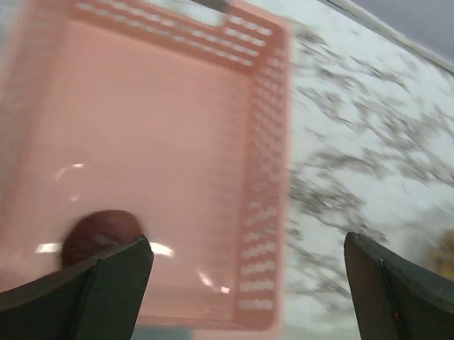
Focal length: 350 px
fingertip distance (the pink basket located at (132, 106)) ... 0.24 metres
